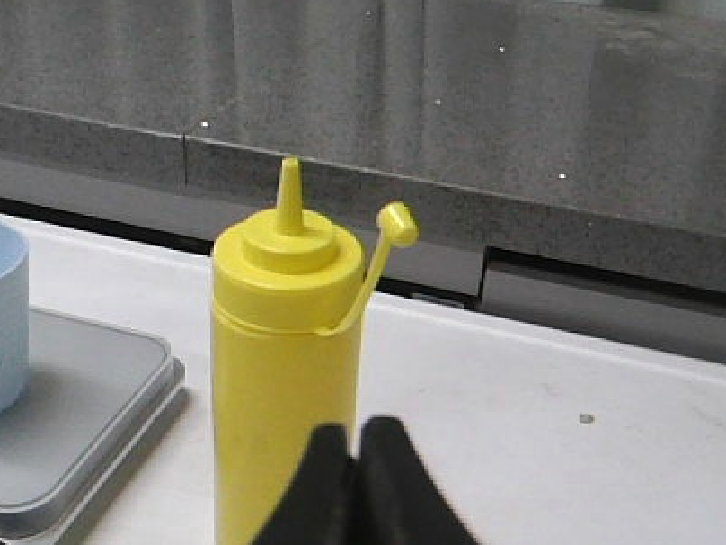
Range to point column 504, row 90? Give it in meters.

0.771

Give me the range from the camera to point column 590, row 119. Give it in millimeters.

716

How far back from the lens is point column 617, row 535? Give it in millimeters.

456

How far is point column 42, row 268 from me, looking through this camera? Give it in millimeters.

641

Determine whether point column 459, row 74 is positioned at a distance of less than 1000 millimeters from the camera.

Yes

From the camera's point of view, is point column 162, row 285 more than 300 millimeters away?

Yes

